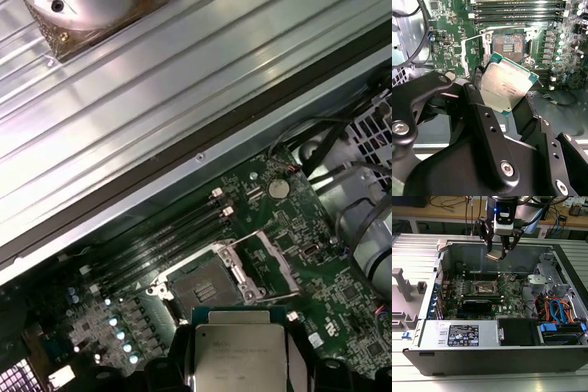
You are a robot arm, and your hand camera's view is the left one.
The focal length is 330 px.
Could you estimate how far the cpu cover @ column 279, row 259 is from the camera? around 30.6 centimetres
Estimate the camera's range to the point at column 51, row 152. around 37.2 centimetres
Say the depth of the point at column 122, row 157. around 36.5 centimetres
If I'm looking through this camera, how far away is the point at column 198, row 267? around 31.7 centimetres
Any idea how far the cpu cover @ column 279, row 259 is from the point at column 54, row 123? around 28.6 centimetres
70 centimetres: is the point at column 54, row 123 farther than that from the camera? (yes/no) no
